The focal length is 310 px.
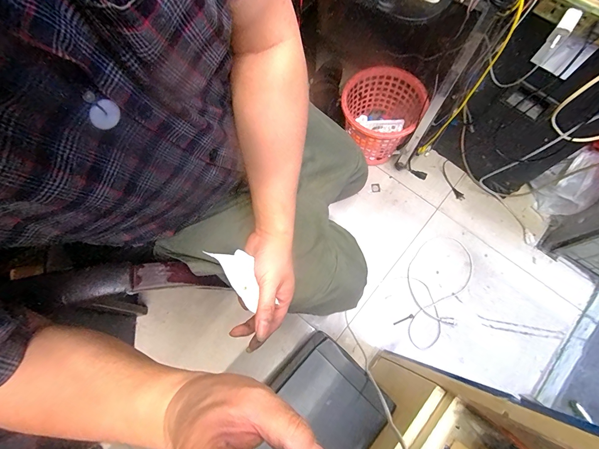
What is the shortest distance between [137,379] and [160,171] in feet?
0.65

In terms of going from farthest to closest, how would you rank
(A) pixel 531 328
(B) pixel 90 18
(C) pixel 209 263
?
(A) pixel 531 328 → (C) pixel 209 263 → (B) pixel 90 18

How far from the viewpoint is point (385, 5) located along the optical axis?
571 millimetres

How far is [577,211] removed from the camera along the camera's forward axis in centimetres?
106.6

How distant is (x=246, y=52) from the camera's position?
1.073 feet

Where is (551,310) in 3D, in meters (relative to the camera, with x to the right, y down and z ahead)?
(0.861, 0.294, 1.051)

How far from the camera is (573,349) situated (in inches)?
40.02

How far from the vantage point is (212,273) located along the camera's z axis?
46.0 cm

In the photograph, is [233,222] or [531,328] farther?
[531,328]

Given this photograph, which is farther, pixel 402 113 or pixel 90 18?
pixel 402 113

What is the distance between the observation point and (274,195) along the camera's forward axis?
1.302 ft

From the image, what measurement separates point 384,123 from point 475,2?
0.59m

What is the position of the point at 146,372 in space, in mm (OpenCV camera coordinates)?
(-134, 130, 269)

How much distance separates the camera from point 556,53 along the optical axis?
2.242 feet

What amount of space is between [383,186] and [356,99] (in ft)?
1.09

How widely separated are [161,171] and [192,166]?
38 mm

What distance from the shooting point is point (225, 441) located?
0.583ft

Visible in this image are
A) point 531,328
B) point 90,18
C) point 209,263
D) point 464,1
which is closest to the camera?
point 90,18

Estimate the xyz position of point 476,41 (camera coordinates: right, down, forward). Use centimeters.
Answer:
(41.7, -43.3, 72.6)

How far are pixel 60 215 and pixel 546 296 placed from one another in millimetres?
1351

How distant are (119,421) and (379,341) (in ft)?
2.85

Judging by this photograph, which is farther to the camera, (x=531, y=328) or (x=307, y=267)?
(x=531, y=328)

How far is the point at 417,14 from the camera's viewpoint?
545 mm
